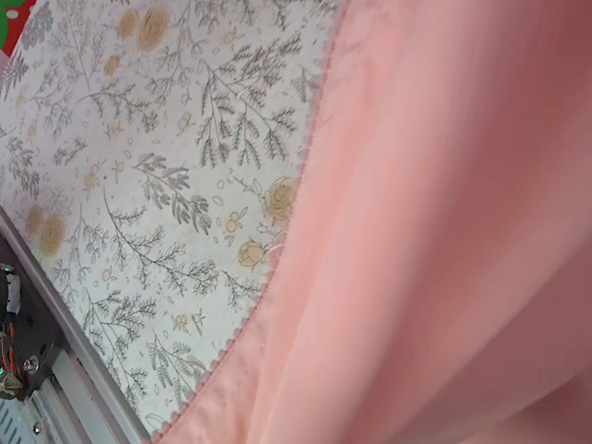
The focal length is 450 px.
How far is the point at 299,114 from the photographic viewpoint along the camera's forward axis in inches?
11.82

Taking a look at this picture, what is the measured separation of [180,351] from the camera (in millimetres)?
297

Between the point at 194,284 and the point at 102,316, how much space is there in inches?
3.92

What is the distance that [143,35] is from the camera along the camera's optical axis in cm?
40.6

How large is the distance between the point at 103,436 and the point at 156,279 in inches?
4.70

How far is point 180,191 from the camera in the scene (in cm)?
33.6

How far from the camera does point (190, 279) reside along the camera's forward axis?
308 millimetres

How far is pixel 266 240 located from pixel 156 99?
0.566ft

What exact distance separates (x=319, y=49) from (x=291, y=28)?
0.031 m

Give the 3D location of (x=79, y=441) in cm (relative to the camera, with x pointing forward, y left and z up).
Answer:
(31.7, 17.1, -16.2)

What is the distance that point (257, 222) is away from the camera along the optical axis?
29.4cm

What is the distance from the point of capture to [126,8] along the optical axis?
43.0 cm

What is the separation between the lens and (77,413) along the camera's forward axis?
32.7 centimetres

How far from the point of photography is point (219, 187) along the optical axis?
317mm

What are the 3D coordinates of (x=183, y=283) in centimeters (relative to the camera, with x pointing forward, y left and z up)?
(31.0, 8.2, -4.3)

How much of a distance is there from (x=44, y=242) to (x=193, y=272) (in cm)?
19.7

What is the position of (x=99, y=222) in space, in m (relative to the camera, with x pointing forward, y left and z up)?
(0.374, 0.175, -0.001)

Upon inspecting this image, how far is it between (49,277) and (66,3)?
11.60 inches
